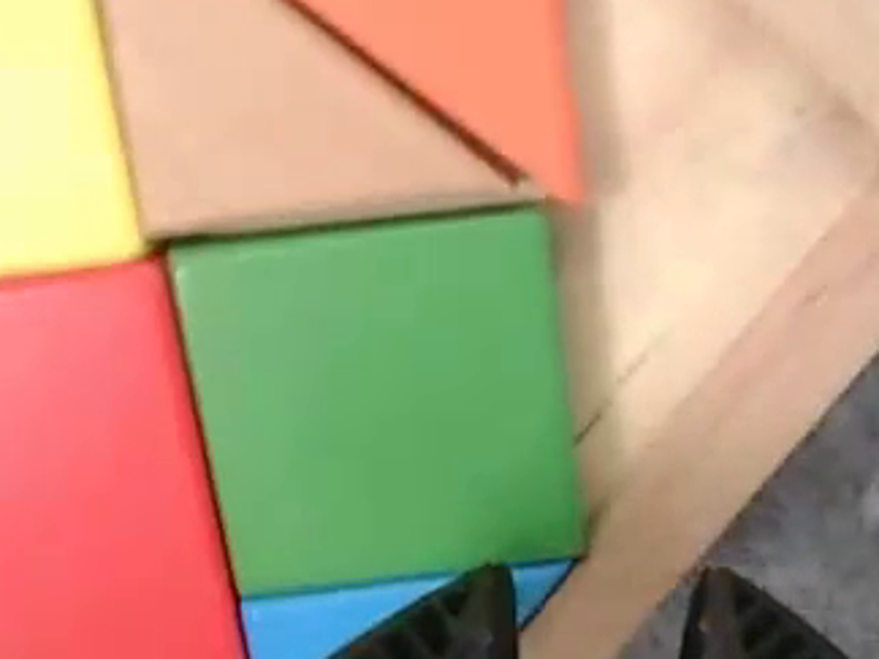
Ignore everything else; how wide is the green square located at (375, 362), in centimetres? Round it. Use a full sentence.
In reality, the green square located at (375, 362) is 4 cm wide.
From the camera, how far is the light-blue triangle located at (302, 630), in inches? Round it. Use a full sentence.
From where the picture was taken, the light-blue triangle located at (302, 630) is about 5 in away.
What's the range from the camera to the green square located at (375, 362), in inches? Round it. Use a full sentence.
In this image, the depth of the green square located at (375, 362) is roughly 5 in.
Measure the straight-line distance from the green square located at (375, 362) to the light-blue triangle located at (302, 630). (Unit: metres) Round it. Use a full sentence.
Measured in 3D, the distance from the green square located at (375, 362) to the light-blue triangle located at (302, 630) is 0.03 m.
